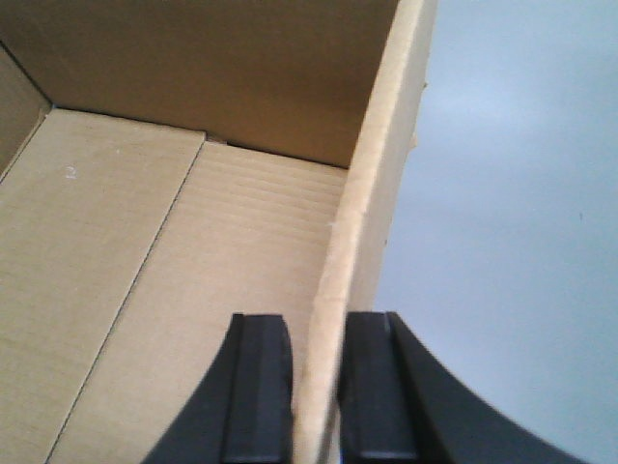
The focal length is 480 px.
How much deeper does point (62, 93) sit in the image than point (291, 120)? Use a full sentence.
Compared with point (291, 120), point (62, 93) is farther from the lens by 59 millimeters.
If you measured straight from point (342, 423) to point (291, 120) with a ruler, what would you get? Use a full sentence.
The estimated distance from point (291, 120) to point (342, 423) is 251 millimeters.
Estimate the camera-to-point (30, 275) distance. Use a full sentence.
Looking through the camera, point (30, 275) is about 325 millimeters away.
